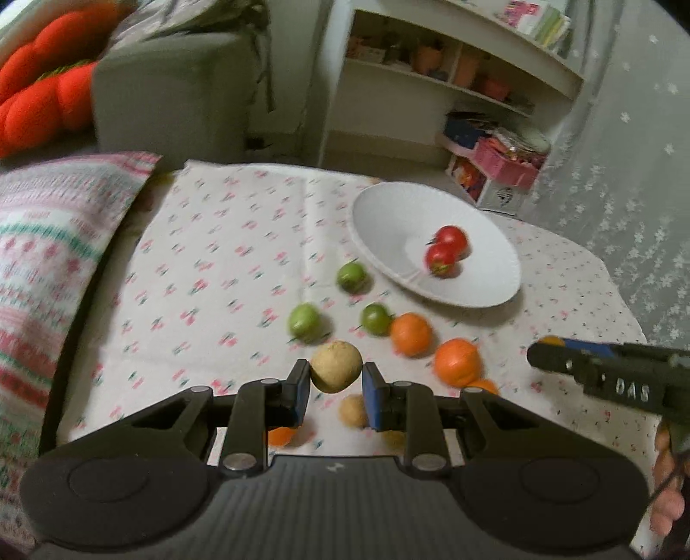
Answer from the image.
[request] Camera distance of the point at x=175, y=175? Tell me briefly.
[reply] Roughly 39.4 centimeters from the viewpoint.
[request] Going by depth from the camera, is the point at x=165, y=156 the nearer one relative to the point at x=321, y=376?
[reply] no
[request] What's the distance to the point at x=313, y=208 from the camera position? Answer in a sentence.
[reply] I'd say 39.5 centimeters.
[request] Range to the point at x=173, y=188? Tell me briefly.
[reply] Maybe 37.4 centimeters.
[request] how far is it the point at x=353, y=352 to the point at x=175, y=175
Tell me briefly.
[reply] 39.3 centimeters or so.
